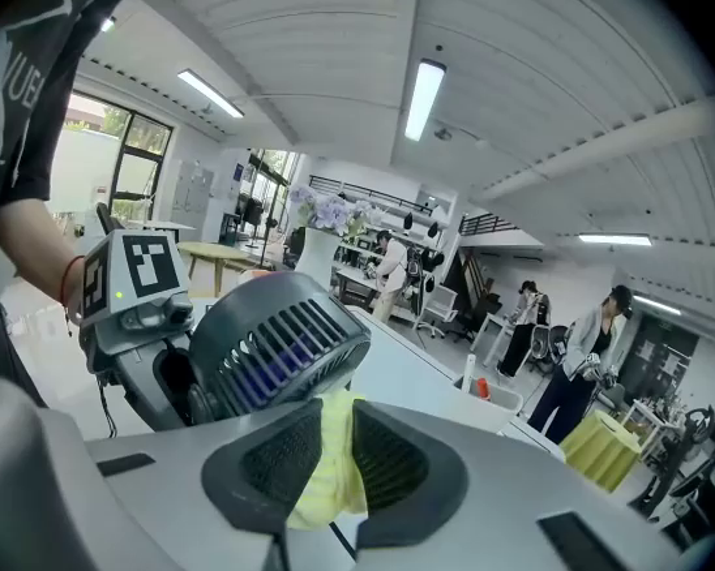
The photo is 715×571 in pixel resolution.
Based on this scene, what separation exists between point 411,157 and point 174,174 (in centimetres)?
432.6

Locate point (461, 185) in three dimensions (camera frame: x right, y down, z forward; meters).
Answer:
(1.929, -1.861, 3.310)

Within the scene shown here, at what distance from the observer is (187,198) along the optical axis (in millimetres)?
2988

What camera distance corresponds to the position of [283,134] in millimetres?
2971

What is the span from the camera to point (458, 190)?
332.9 centimetres

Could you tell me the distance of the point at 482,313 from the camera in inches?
129.69

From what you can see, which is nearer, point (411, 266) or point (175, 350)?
point (175, 350)

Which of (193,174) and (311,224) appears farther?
(193,174)

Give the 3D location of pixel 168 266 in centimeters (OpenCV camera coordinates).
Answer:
(-17.2, -2.2, 13.5)

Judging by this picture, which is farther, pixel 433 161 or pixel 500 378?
pixel 433 161

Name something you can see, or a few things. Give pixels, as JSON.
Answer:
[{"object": "yellow cloth", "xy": [328, 469]}]

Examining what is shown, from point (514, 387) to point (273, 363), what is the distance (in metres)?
3.614

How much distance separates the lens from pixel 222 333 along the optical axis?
88mm

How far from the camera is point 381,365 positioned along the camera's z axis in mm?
431

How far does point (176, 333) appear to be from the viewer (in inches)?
5.61

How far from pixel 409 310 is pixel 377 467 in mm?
3587

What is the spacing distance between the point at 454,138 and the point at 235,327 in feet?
10.550

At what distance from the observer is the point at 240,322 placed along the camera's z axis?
0.091 metres
